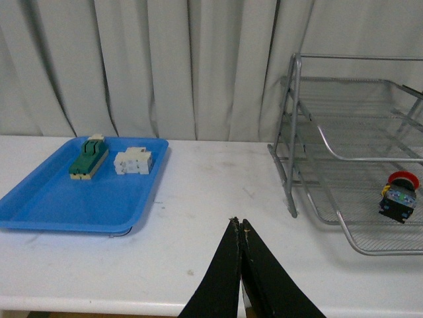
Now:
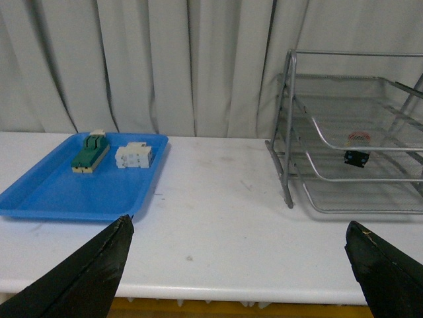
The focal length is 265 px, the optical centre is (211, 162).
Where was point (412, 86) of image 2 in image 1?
[420, 90]
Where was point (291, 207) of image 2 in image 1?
[295, 216]
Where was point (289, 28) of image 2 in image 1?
[293, 30]
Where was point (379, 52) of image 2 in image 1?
[385, 54]
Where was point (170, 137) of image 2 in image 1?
[170, 141]
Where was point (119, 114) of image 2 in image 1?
[119, 118]
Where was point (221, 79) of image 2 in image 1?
[222, 83]
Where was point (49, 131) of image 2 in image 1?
[48, 135]
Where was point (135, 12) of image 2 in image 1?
[133, 14]
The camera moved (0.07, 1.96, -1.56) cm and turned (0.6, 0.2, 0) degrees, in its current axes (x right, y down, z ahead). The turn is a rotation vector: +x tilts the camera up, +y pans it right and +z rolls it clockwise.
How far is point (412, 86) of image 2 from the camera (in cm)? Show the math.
Same point in image 1: (420, 90)
Lens distortion: small
With the camera's turn undone = (420, 90) rotated by (-0.6, -0.2, 0) degrees = (418, 93)
Shift in y = 93 - 86 = 7 px, too small to triangulate
Depth by eye ≈ 64.5 cm
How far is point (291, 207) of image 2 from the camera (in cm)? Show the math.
Same point in image 1: (295, 216)
Lens distortion: small
With the camera's turn undone = (295, 216) rotated by (-0.6, -0.2, 0) degrees = (294, 219)
Shift in y = 219 - 207 = 12 px
Pixels from centre = 219 - 162 = 57 px
Depth = (focal length * move down - pixels from centre * move ahead) / shift = (265 * 1.96 - 57 * (-1.56)) / 12 = (519.4 - (-88.92)) / 12 = 608.32 / 12 = 50.7 cm
